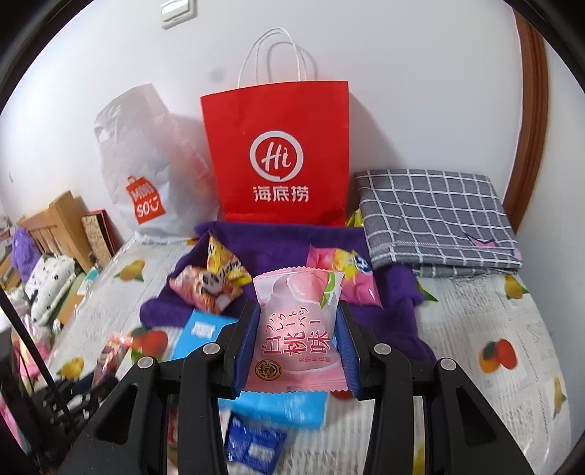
Which is the more faraway one, the spot at pixel <271, 77> or the spot at pixel <383, 312>? When the spot at pixel <271, 77> and the spot at pixel <383, 312> are compared by camera distance, the farther is the spot at pixel <271, 77>.
How much distance separates the camera from the spot at pixel <237, 315>? The distance between the lens and the spot at pixel <237, 315> is 28.1 centimetres.
From the viewpoint of this shot, is the spot at pixel <251, 280> under 50 centimetres away? Yes.
What distance is the spot at pixel <338, 151> from the camera at? From the viewpoint of this photo, the spot at pixel <338, 151> is 30.9 centimetres away.
what is distance between the spot at pixel <271, 77> and the spot at pixel <383, 312> Between the spot at pixel <271, 77> and the spot at pixel <383, 312>, the distance is 43.0 centimetres.
How much distance separates the camera from the spot at pixel <391, 284>? From the lens, the spot at pixel <391, 284> is about 28.8 centimetres away.
How far is the spot at pixel <146, 92> from where the picture was taken? The distance between the camera and the spot at pixel <146, 92> comes out to 24.9 centimetres.
